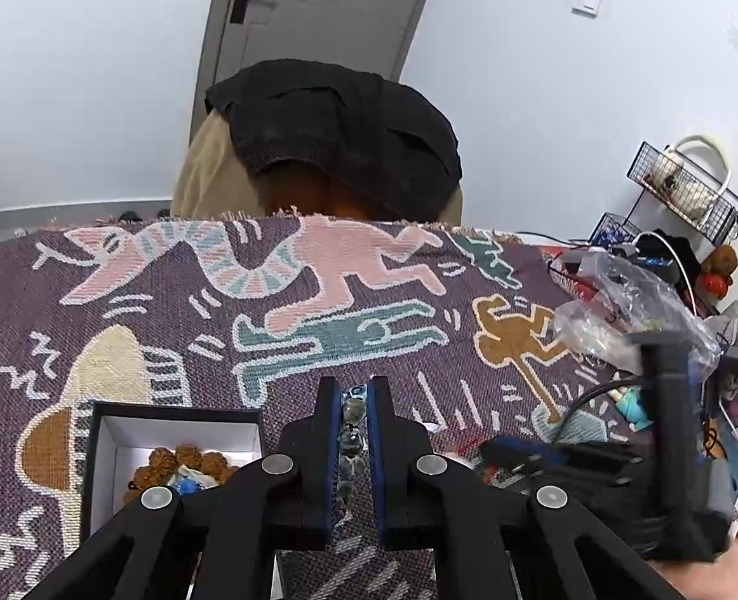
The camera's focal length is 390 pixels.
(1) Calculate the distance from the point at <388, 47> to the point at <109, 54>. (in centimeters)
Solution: I get 117.8 cm.
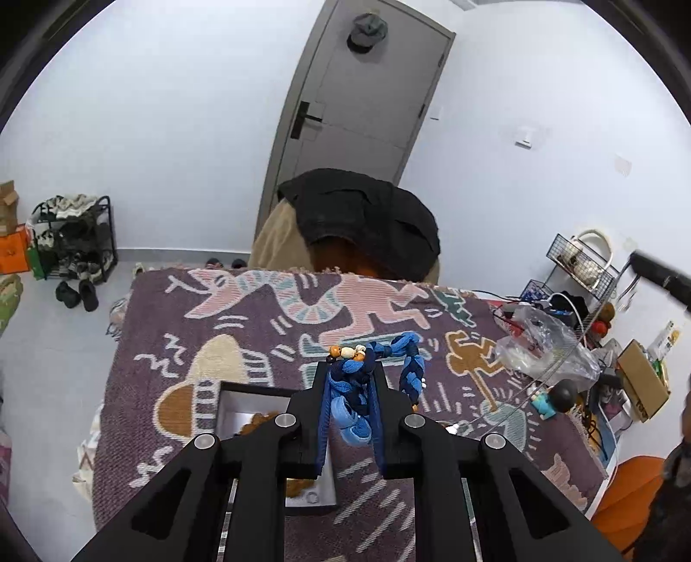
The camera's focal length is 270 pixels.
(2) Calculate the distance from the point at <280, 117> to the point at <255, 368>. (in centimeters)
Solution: I get 144.5 cm.
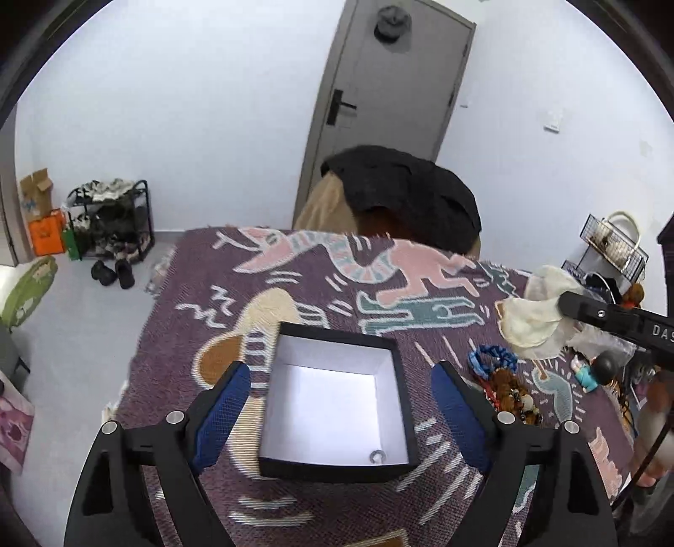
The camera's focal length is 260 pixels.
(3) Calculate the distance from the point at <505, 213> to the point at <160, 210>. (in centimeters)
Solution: I get 204.8 cm.
